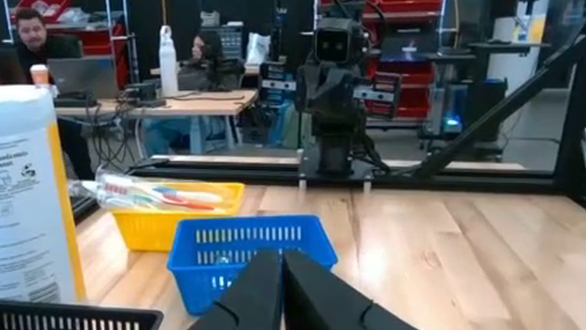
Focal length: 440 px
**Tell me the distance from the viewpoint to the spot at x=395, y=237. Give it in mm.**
573 mm, roughly.

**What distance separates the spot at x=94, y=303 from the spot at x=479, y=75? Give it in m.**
The distance is about 3.366 m.

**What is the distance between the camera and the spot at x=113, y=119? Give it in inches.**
Maybe 83.3 in.

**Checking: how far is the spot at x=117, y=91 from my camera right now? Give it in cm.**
The depth is 232.9 cm.

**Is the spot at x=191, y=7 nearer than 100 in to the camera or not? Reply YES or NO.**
NO

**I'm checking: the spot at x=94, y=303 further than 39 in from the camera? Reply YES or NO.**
NO

